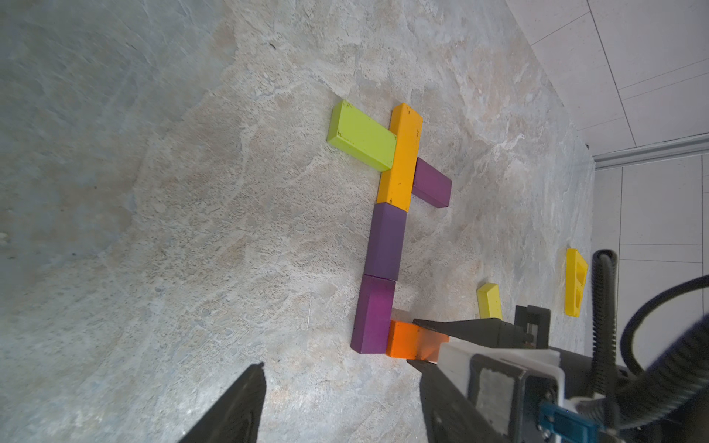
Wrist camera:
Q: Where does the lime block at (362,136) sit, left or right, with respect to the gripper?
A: Right.
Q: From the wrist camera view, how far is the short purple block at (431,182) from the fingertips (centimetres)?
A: 20.0 cm.
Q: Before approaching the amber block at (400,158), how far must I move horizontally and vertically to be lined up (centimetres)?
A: Right by 5.0 cm, up by 4.4 cm.
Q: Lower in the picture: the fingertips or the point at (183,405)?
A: The point at (183,405).
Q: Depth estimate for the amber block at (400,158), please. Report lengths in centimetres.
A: 22.3 cm.
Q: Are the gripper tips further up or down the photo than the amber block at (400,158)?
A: Down.
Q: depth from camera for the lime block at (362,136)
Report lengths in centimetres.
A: 19.7 cm.
